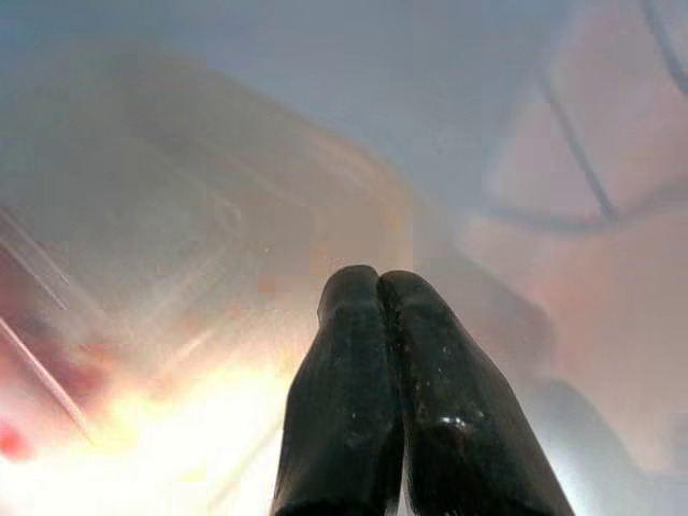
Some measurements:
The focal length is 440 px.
<question>Who is nearer to the camera, the surface at x=552, y=320 or the surface at x=472, y=363?
a: the surface at x=552, y=320 b: the surface at x=472, y=363</question>
<answer>b: the surface at x=472, y=363</answer>
<question>Who is nearer to the camera, the surface at x=467, y=229 or the surface at x=466, y=364?
a: the surface at x=467, y=229 b: the surface at x=466, y=364</question>
<answer>b: the surface at x=466, y=364</answer>
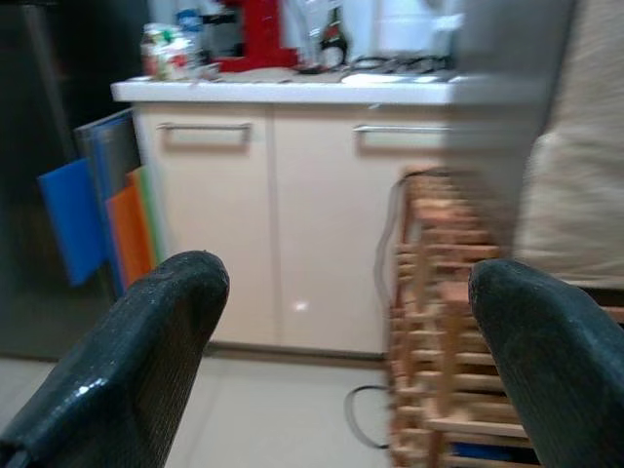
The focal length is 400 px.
<question>Who is nearer to the camera, the surface at x=216, y=93 or the surface at x=529, y=241?
a: the surface at x=216, y=93 b: the surface at x=529, y=241</question>
<answer>b: the surface at x=529, y=241</answer>
<question>Who is nearer to the camera, the surface at x=598, y=310 or the surface at x=350, y=157?
a: the surface at x=350, y=157 b: the surface at x=598, y=310</question>
<answer>b: the surface at x=598, y=310</answer>
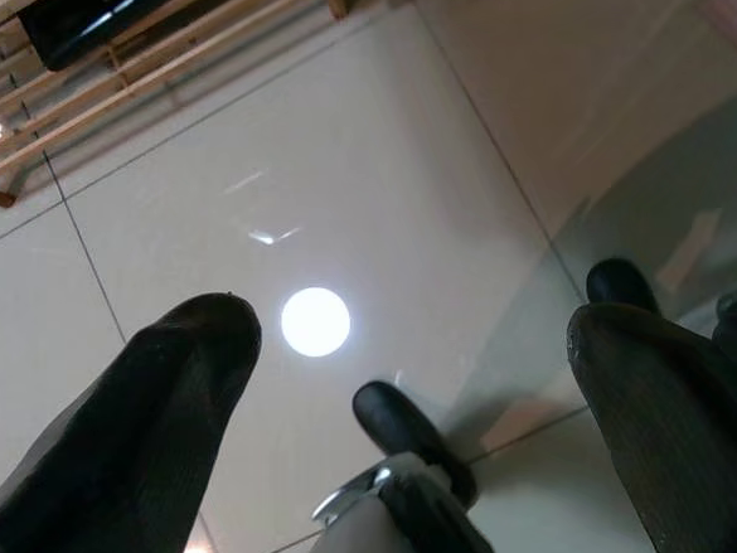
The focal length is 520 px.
<question>Who is nearer to the camera, the surface at x=607, y=320 or the surface at x=381, y=236?
a: the surface at x=607, y=320 b: the surface at x=381, y=236</question>
<answer>a: the surface at x=607, y=320</answer>
